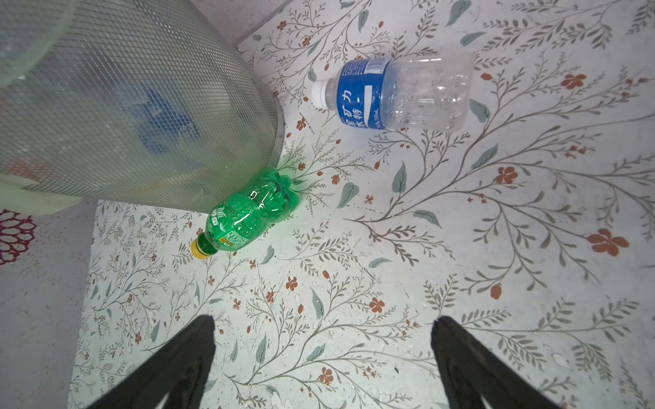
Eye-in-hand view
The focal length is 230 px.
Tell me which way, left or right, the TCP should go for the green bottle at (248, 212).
left

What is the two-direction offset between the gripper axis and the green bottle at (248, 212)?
left: 9.0 cm and down: 4.1 cm

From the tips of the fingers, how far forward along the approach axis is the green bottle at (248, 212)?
16.8 cm

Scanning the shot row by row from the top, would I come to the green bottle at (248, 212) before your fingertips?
yes

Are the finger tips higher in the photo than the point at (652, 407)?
yes

